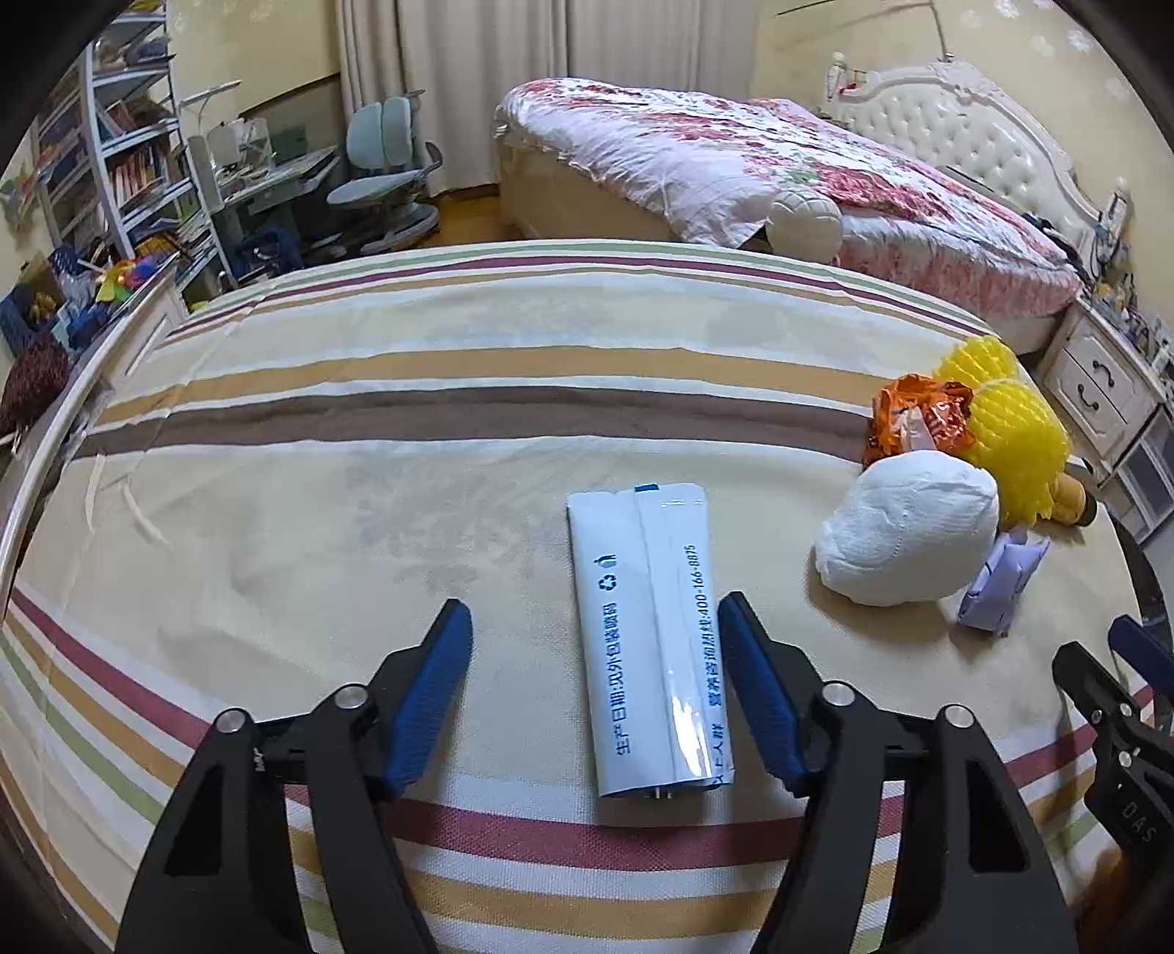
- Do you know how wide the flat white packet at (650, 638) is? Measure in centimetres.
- 3.5 cm
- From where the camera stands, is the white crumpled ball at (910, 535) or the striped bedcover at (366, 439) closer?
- the white crumpled ball
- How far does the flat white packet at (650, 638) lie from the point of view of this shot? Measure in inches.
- 4.1 in
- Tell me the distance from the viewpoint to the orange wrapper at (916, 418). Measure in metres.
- 0.126 m
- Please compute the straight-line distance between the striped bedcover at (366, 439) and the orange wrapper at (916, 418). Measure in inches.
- 8.2 in
